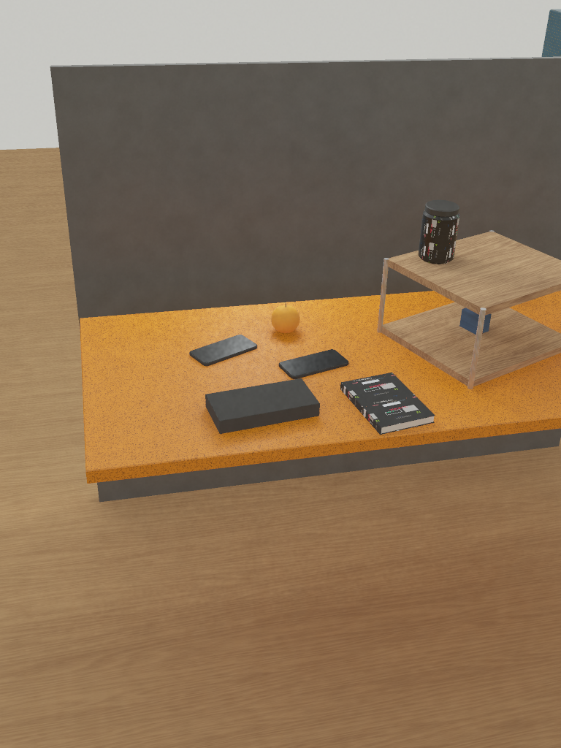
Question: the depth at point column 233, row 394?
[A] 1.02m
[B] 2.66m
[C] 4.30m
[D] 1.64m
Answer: [D] 1.64m

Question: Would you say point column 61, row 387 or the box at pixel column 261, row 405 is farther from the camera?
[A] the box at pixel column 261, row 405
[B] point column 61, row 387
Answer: [B] point column 61, row 387

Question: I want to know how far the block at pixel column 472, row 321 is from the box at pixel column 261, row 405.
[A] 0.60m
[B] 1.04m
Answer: [A] 0.60m

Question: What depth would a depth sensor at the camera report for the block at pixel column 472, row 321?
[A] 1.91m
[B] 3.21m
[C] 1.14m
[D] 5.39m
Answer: [A] 1.91m

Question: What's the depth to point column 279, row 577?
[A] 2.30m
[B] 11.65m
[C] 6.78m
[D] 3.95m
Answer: [A] 2.30m

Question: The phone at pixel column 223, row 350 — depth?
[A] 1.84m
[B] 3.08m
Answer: [A] 1.84m

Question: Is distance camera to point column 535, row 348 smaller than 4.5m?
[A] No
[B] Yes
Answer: [B] Yes

